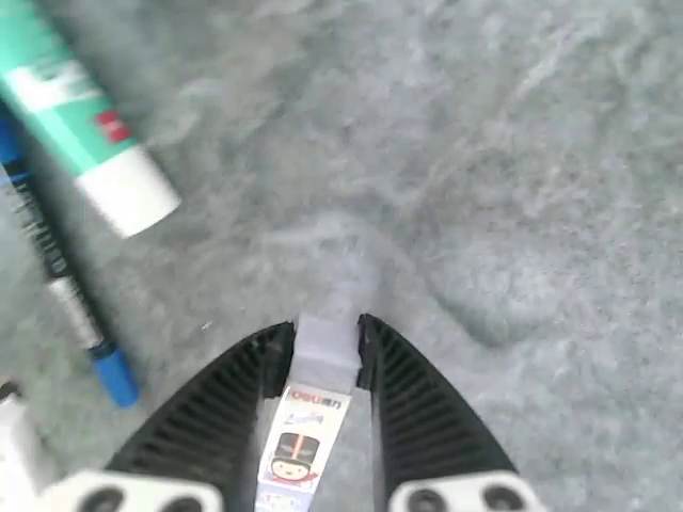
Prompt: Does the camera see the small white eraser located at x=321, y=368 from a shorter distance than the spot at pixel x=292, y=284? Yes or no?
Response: Yes

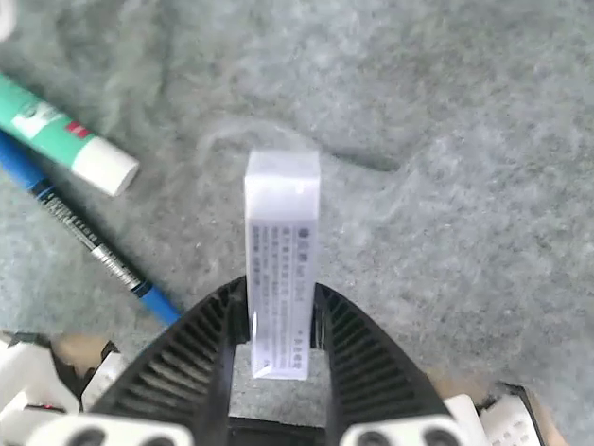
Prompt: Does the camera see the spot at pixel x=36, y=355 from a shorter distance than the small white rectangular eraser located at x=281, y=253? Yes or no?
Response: No

